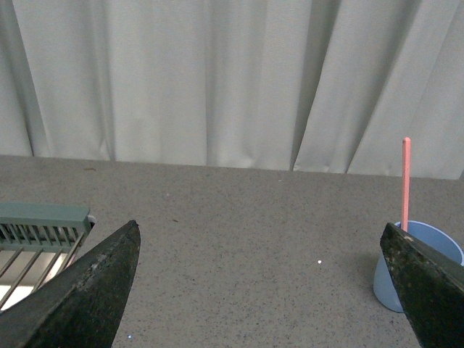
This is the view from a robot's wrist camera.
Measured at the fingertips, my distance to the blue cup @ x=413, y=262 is 5 cm.
